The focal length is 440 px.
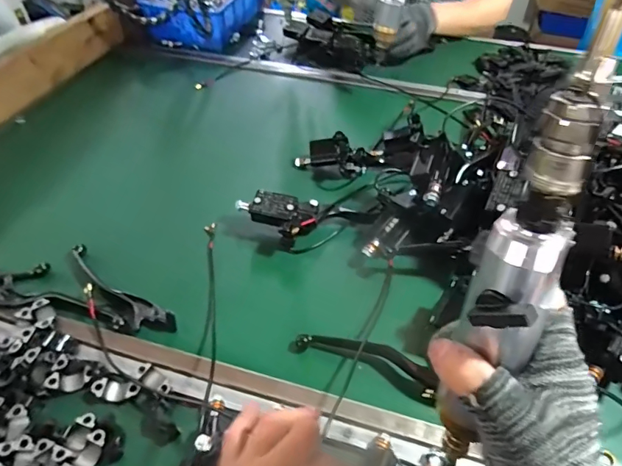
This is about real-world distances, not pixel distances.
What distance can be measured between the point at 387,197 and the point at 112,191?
40.0 centimetres

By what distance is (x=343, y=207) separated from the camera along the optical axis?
631 millimetres

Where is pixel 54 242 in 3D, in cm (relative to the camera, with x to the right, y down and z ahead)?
(-33.5, 1.2, 59.8)

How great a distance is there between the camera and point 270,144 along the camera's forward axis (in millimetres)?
736

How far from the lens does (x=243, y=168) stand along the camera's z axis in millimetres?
702

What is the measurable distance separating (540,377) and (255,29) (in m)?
1.02

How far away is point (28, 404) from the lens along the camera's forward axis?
1.443 ft

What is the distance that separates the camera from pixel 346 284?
21.32 inches

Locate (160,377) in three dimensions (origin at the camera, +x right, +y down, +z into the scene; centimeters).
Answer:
(-14.8, 14.2, 44.3)

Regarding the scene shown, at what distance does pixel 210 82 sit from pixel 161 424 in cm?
66.4

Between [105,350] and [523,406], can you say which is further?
[105,350]

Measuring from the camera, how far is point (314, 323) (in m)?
0.51

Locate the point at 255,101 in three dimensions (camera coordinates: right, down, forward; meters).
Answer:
(-0.102, -0.243, 0.822)

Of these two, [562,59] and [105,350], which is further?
[562,59]

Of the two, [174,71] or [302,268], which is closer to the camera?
[302,268]

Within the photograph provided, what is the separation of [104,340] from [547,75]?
0.83 m

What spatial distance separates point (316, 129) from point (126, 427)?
52.6cm

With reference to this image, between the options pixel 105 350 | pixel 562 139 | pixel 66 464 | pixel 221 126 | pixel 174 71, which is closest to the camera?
pixel 562 139

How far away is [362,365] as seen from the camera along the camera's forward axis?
0.45 m

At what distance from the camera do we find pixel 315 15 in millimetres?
1002

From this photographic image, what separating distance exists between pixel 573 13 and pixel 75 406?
2632 millimetres

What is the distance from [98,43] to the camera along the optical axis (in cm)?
94.6

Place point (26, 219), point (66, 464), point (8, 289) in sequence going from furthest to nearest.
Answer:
point (26, 219) > point (8, 289) > point (66, 464)
